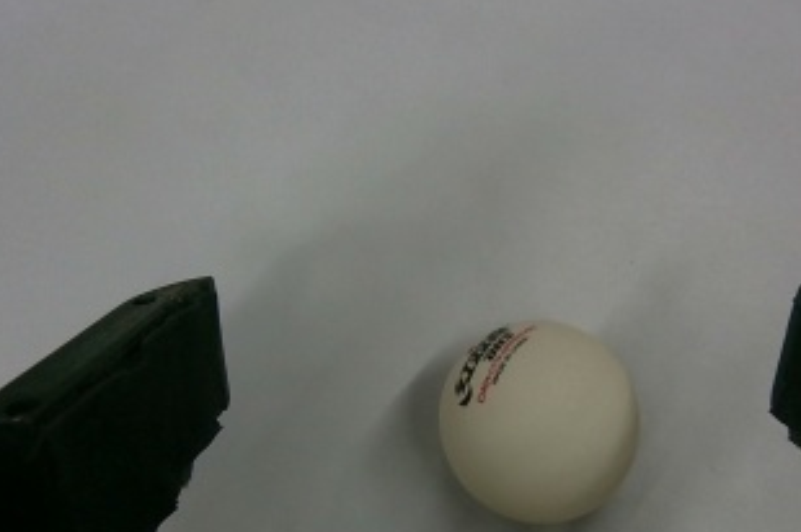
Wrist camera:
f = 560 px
(1) How wide should I open the fingers to get around the ball, in meters? Answer in JSON.
Solution: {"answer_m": 0.037}
(2) How far into the scene is the ball, counting from the camera, in meters? Answer in JSON.
Solution: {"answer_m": 0.099}
